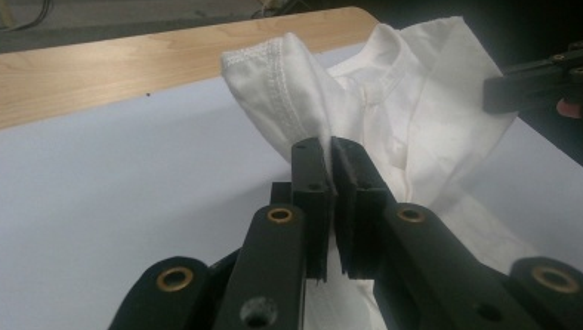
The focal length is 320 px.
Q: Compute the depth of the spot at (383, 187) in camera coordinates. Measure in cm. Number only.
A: 8.0
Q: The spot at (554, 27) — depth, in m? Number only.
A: 0.411
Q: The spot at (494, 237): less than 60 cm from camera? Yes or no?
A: Yes
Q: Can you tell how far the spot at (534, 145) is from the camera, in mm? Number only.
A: 382
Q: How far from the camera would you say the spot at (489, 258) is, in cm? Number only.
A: 25.4
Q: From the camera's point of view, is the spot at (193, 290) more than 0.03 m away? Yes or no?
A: Yes
